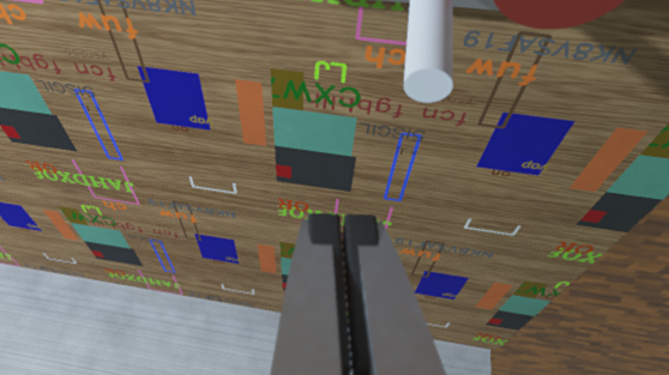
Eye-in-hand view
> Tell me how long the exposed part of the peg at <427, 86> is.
6.0 cm
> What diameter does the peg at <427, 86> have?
1.2 cm
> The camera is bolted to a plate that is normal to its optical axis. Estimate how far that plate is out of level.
57°
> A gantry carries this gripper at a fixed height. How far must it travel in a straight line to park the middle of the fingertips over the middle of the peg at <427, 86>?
2.0 cm
